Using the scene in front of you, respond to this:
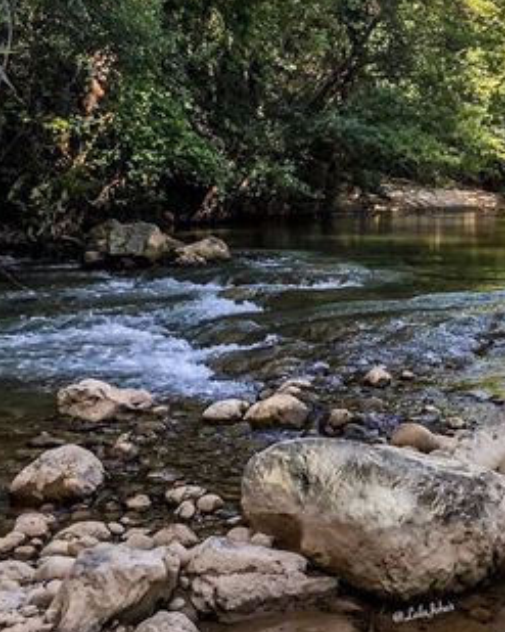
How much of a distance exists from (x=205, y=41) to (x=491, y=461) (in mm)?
15476

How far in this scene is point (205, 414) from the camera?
6657 mm

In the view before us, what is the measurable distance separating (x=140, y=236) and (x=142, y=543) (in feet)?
36.5

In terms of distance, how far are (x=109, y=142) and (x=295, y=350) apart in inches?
339

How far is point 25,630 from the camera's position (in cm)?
370

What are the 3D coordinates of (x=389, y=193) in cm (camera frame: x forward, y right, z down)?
(2998, 466, -418)

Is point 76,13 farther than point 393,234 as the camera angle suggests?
No

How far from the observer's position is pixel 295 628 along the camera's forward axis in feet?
12.6

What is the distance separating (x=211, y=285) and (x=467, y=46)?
57.8ft

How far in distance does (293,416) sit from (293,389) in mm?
702

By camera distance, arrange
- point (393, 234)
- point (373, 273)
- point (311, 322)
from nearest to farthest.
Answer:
point (311, 322) < point (373, 273) < point (393, 234)

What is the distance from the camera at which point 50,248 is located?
1581 cm

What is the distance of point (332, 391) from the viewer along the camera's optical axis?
24.2 ft

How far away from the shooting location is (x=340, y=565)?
414cm

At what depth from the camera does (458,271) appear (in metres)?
14.7

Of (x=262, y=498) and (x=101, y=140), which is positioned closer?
(x=262, y=498)

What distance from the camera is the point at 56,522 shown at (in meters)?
4.91

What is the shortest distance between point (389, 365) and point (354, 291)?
414cm

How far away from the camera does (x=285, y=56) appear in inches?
926

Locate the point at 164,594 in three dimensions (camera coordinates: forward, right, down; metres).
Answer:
(3.96, -0.36, 1.17)

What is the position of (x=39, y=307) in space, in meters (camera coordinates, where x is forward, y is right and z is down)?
(11.21, -2.55, -0.12)

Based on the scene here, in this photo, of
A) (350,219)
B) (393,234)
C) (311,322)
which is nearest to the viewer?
(311,322)
